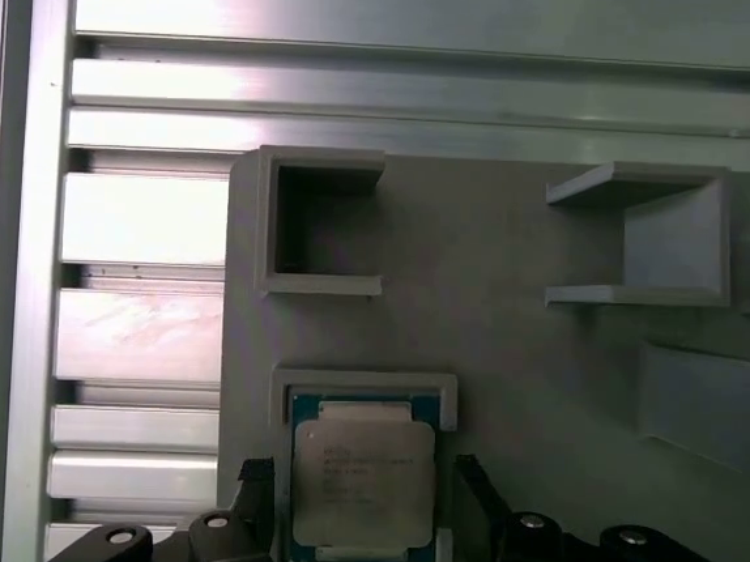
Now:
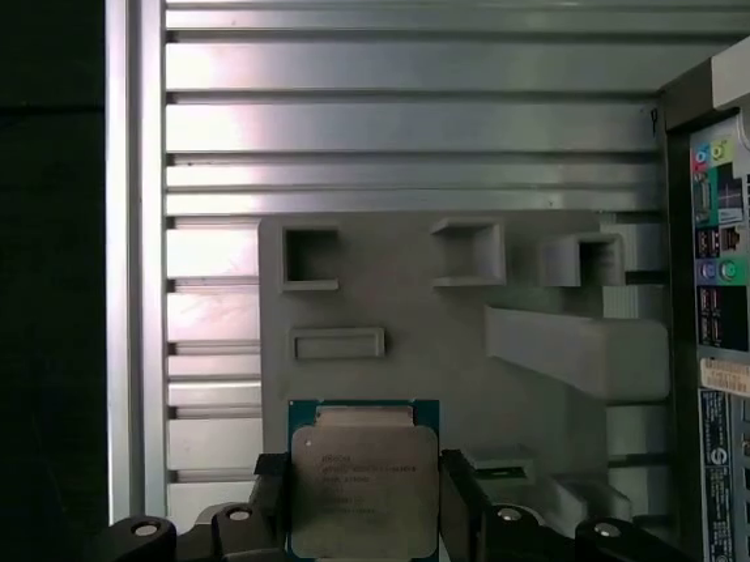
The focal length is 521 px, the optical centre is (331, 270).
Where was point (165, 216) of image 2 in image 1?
[66, 147]
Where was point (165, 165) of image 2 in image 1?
[72, 56]
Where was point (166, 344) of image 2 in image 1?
[54, 381]
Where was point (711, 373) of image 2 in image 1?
out of view
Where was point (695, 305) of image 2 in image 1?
out of view
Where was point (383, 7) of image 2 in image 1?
out of view
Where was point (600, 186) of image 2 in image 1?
out of view
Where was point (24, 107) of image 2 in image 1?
hidden
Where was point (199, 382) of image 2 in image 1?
[110, 452]
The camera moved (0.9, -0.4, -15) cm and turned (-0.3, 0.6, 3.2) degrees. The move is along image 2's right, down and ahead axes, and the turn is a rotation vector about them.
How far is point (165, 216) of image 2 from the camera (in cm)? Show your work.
Same point in image 1: (66, 147)
Lens distortion: small
Without the rotation = (66, 147) rotated by (0.3, -0.6, -3.2) degrees = (52, 159)
Parallax in x = 52 - 165 = -113 px
Pixels from centre = 52 - 331 = -279 px
Depth = (focal length * move right - pixels from centre * move ahead) / parallax = (521 * 0.9 - (-279) * (-15)) / (-113) = (468.9 - 4185) / (-113) = -3716.1 / (-113) = 32.9 cm
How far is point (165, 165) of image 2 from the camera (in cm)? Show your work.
Same point in image 1: (72, 56)
Lens distortion: small
Without the rotation = (72, 56) rotated by (0.3, -0.6, -3.2) degrees = (53, 67)
Parallax in x = 53 - 165 = -112 px
Pixels from centre = 53 - 331 = -278 px
Depth = (focal length * move right - pixels from centre * move ahead) / parallax = (521 * 0.9 - (-278) * (-15)) / (-112) = (468.9 - 4170) / (-112) = -3701.1 / (-112) = 33.0 cm
